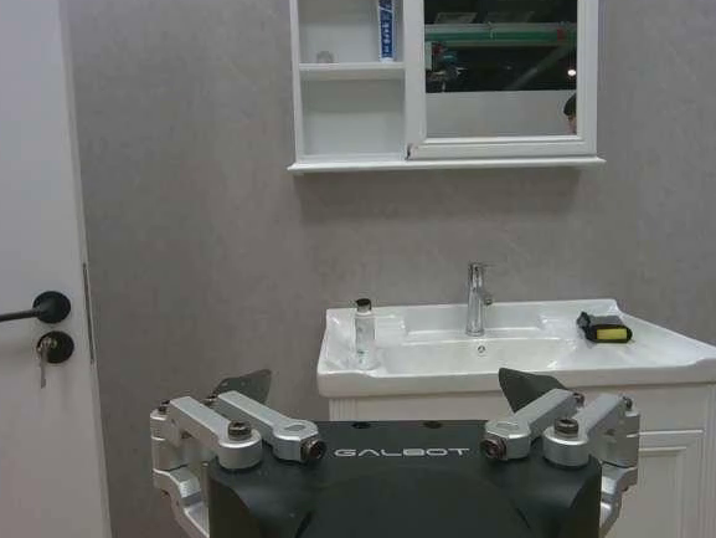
### Find the real distance, not the image one, between point (271, 348) and point (144, 533). Use m.
0.68 metres

### Is the distance from the camera to point (562, 15) smaller than the distance from the camera to point (144, 533)?
yes

### I need the actual distance from point (443, 395) to point (550, 108), not the on-screen one. Use m.
0.81 metres

### What's the spatial distance between point (467, 358) and point (562, 15) (m)?
0.91 metres

### Which of the two, point (443, 395) or point (550, 108), is further from the camera?
point (550, 108)

### Along the viewing direction, how far away is point (467, 358) (m)?
1.26 metres

